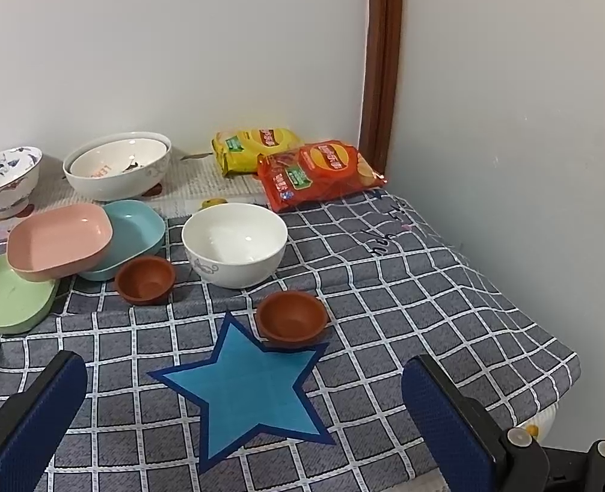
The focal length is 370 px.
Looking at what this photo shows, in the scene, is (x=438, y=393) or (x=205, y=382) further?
(x=205, y=382)

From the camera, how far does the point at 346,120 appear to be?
0.817 metres

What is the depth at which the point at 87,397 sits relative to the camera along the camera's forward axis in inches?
11.42

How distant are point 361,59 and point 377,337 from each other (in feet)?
2.035

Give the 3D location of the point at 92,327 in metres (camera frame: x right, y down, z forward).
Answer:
(-0.225, 0.089, 0.347)

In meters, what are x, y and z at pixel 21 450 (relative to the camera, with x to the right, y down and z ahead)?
(-0.063, 0.049, 0.058)

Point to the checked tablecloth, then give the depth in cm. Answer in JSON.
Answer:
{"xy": [418, 297], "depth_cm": 43.8}

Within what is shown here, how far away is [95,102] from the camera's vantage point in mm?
592

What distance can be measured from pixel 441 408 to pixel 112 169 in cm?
69.2

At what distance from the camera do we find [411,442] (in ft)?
0.944

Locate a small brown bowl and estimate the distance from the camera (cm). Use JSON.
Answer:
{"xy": [290, 316], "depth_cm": 38.5}

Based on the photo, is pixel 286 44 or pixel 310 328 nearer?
pixel 310 328

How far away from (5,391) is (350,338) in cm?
37.1

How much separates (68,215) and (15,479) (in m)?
0.475

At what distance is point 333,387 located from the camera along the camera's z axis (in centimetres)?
33.3

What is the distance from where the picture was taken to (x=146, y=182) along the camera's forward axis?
1.787 ft

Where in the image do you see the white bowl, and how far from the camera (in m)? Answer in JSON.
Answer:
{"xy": [234, 246], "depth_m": 0.463}

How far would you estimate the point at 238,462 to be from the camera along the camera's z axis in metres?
0.267

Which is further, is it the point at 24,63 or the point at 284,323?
the point at 24,63

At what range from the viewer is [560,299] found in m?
0.450
